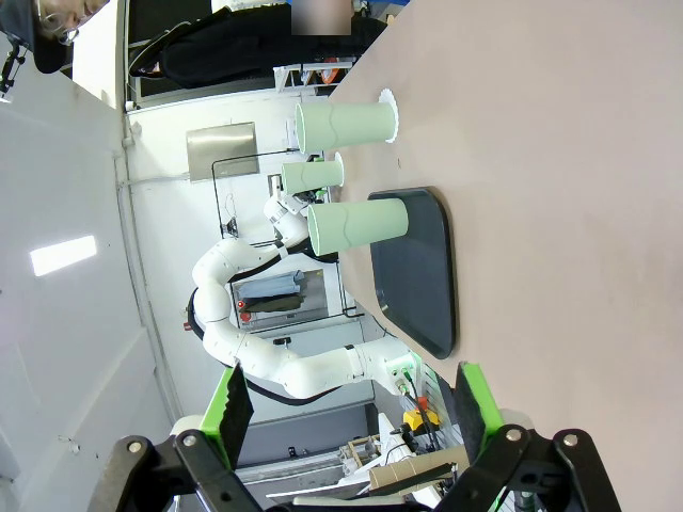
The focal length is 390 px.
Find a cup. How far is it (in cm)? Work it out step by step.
Location: (339, 226)
Edges: (353, 202), (362, 244)
Apparent size = sqrt((362 - 353)**2 + (244 - 202)**2) = 43 px
Actual size ~ 7.0 cm
Depth = focal length * actual size / apparent size = 390 * 7.0 / 43 = 63.5 cm
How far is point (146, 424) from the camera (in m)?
3.36
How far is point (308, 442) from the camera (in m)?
5.07
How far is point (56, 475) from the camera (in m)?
1.64
